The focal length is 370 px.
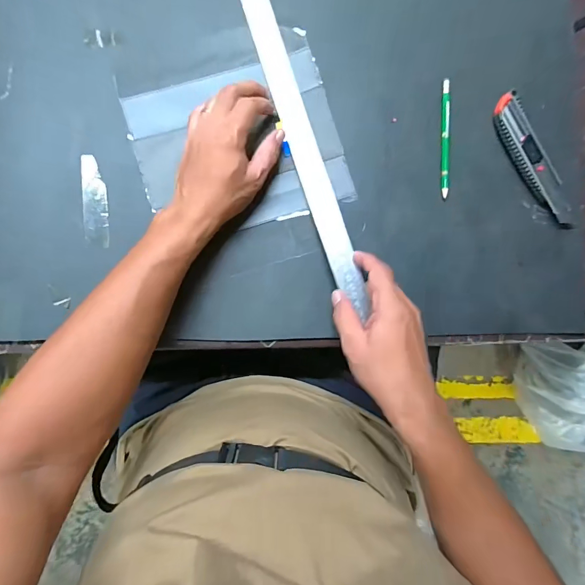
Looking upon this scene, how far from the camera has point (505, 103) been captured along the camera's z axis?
0.426 metres

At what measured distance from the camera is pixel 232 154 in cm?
35.4

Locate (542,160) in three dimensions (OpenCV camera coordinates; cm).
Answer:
(28.2, -14.9, 41.9)

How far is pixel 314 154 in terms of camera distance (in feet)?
1.361

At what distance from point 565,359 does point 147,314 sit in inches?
45.42

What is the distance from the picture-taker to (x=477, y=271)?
0.434 meters

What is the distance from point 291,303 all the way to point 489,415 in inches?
42.88

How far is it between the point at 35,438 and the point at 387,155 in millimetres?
428

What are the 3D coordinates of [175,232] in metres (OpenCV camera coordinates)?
(-0.109, -0.057, 0.353)

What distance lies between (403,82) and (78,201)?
390 mm

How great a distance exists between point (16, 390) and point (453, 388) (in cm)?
117.3

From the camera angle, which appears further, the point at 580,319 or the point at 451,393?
the point at 451,393

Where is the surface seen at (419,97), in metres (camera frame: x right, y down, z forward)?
(0.148, -0.227, 0.435)

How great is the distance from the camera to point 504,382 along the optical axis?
121.2 centimetres

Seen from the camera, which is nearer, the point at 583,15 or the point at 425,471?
the point at 425,471

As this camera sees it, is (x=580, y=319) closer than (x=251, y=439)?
No

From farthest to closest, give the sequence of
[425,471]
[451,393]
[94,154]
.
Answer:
[451,393], [94,154], [425,471]

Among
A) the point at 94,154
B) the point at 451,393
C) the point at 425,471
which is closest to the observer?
the point at 425,471

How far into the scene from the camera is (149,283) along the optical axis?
337 millimetres

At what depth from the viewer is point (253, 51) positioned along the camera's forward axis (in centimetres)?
42.6

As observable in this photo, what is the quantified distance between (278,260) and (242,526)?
0.253m

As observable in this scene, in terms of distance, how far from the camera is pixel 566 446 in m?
1.056

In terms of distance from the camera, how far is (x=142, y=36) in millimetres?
422
